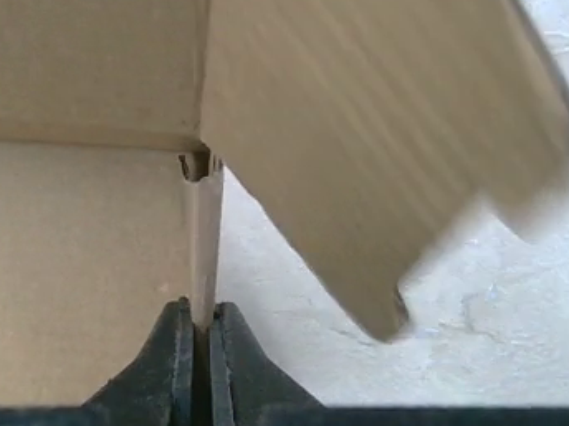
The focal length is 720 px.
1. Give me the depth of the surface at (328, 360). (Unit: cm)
It's about 23.9 centimetres away.
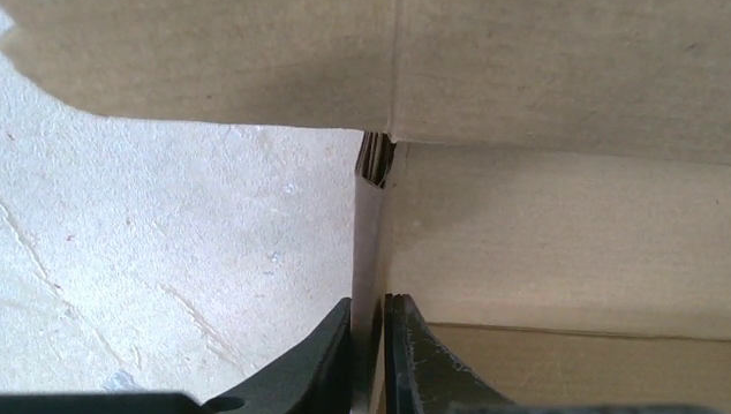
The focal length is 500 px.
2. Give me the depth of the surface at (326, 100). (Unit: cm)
It's about 8.7 centimetres away.
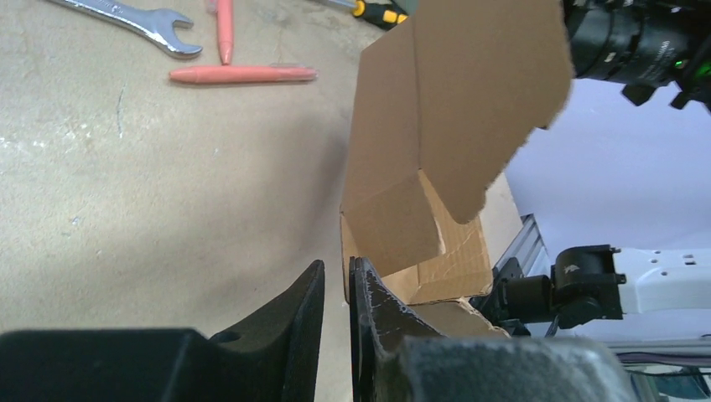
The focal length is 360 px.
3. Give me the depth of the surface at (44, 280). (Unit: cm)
It's about 16.2 centimetres away.
